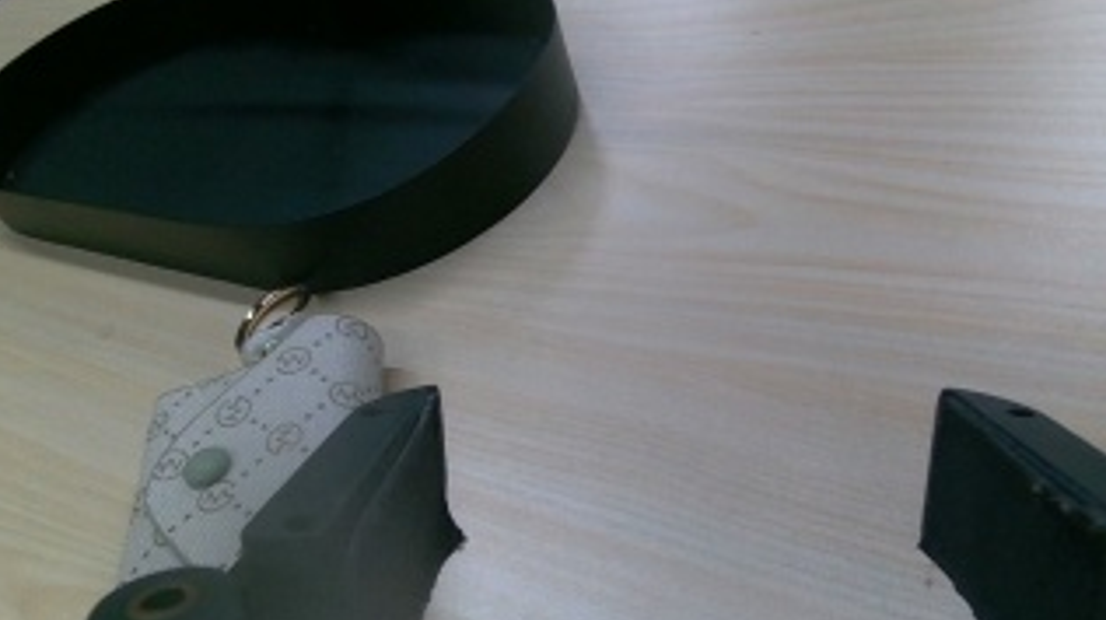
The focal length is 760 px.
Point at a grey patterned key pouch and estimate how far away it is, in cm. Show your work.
Location: (239, 425)
Endpoints: (121, 567), (339, 316)
Size in pixels = sqrt((339 - 121)^2 + (567 - 316)^2) = 332 px
True size: about 7.7 cm
Depth = focal length * true size / size in pixels = 760 * 7.7 / 332 = 17.6 cm
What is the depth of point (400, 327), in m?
0.227
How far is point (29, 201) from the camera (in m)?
0.279
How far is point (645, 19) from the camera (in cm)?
30.1
